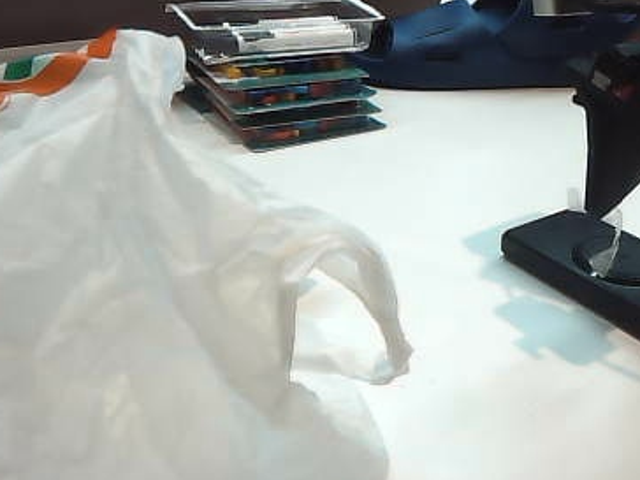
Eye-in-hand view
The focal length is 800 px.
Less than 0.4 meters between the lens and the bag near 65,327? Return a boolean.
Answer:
True
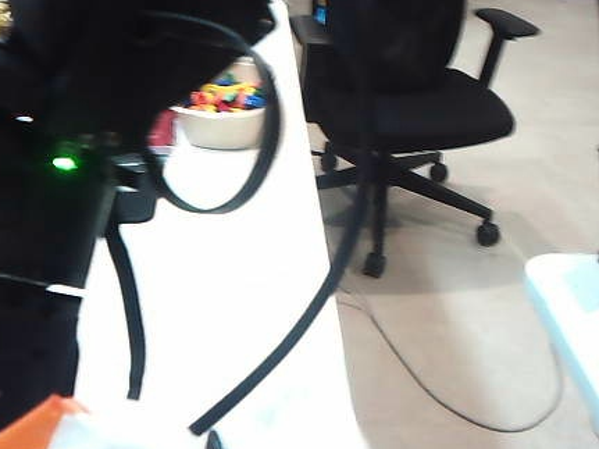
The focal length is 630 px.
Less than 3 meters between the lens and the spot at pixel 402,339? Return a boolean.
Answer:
True
